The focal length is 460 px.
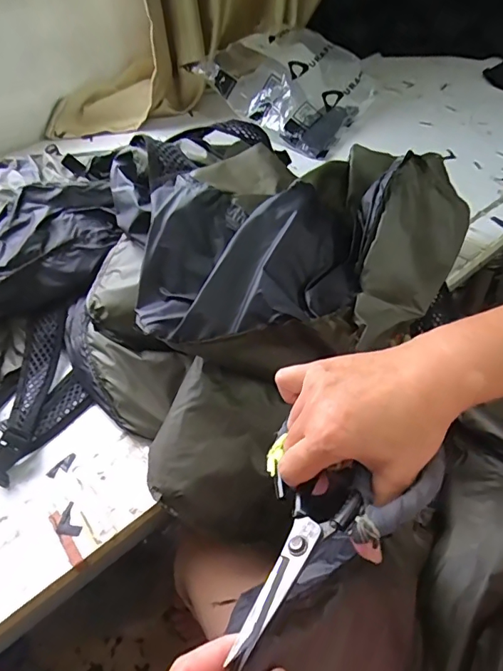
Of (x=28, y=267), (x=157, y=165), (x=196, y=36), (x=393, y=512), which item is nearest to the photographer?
(x=393, y=512)

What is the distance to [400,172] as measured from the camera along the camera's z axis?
1.512ft

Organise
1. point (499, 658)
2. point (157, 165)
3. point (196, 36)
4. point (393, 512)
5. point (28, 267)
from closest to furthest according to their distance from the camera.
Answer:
point (393, 512), point (499, 658), point (157, 165), point (28, 267), point (196, 36)

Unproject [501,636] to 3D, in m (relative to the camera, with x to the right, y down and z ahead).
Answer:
(0.197, 0.237, 0.360)

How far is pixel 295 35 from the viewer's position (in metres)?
0.979

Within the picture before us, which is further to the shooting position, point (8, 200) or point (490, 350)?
point (8, 200)

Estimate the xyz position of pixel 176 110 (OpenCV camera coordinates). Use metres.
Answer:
(-0.170, -0.508, 1.034)

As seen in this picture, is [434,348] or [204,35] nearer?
[434,348]

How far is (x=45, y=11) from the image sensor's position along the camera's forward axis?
0.864 meters

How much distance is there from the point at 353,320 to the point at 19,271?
41.9cm

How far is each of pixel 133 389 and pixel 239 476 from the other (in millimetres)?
157

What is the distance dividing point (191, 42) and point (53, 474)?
875 mm

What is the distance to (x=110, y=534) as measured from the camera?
0.441 metres

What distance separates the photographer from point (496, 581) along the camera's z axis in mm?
363

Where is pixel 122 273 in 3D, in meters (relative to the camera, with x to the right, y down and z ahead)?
(-0.149, -0.071, 0.531)

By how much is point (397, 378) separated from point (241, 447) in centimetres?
19.5

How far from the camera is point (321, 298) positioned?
0.432m

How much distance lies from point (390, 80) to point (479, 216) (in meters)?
0.509

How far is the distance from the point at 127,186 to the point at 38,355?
0.236 m

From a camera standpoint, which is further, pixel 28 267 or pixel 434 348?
pixel 28 267

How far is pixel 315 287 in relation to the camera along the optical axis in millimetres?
434

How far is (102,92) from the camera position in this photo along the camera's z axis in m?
0.996

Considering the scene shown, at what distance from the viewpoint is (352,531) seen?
0.882 ft
